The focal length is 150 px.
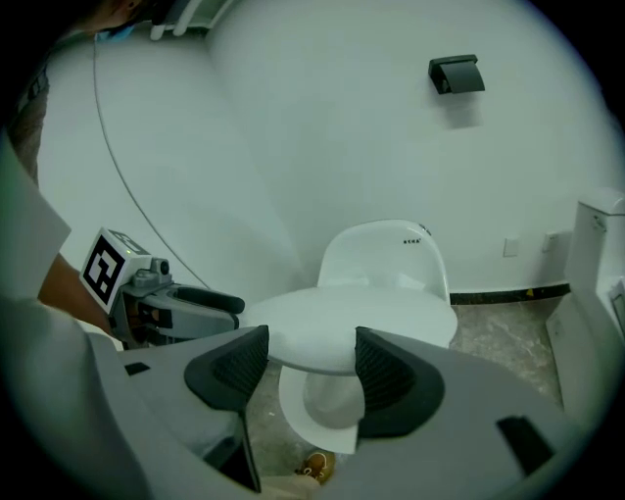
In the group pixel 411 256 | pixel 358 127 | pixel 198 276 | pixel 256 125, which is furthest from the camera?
pixel 256 125

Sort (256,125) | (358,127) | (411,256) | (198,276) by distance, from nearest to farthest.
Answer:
1. (411,256)
2. (358,127)
3. (198,276)
4. (256,125)

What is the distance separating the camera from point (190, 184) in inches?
23.45

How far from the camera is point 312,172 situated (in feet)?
2.37

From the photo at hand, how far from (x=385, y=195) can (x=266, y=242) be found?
73.4cm

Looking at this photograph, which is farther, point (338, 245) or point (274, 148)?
point (274, 148)

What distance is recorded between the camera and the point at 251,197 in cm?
86.2

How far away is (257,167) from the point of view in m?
0.89

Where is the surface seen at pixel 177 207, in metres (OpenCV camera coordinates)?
(-0.651, -0.207, 0.555)

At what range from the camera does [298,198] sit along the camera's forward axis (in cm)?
85.6

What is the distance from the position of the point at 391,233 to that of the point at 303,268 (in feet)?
2.80

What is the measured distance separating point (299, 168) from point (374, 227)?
559mm

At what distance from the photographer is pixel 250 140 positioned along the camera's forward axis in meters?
0.80

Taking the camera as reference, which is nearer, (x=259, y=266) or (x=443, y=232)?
(x=443, y=232)

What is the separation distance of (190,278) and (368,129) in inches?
40.96

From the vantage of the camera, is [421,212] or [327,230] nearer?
[421,212]

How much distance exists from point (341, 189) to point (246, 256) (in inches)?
25.26

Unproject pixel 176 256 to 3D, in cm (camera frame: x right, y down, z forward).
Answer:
(-63.8, 2.9, 55.2)

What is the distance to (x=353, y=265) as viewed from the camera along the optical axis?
503 mm

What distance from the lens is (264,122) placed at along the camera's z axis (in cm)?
68.2

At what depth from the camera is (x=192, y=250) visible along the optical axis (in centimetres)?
60.8

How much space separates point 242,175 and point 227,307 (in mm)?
887

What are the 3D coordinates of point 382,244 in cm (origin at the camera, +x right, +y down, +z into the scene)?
(21.3, -1.7, 42.4)
